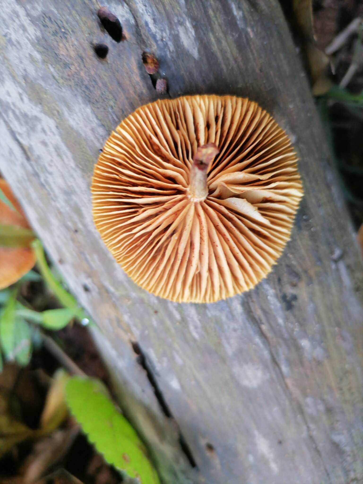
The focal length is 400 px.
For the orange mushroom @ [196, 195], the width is five centimetres.
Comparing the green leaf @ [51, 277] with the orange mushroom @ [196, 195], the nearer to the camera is the orange mushroom.
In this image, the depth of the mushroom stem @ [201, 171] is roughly eight centimetres.
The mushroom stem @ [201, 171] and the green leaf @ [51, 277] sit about six centimetres from each other.
